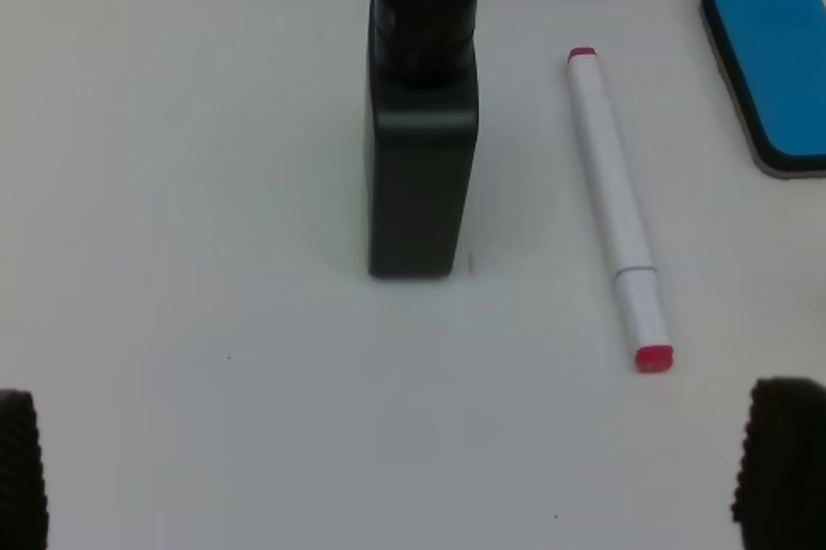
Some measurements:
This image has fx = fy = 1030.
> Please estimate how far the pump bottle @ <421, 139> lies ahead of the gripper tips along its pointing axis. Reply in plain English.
For the fingertips to be even with the pump bottle @ <421, 139>, the arm must advance 20.7 cm.
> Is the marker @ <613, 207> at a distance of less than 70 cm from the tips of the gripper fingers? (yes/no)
Yes.
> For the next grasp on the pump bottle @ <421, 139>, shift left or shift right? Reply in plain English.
From the hand's current position, the pump bottle @ <421, 139> is to the right.
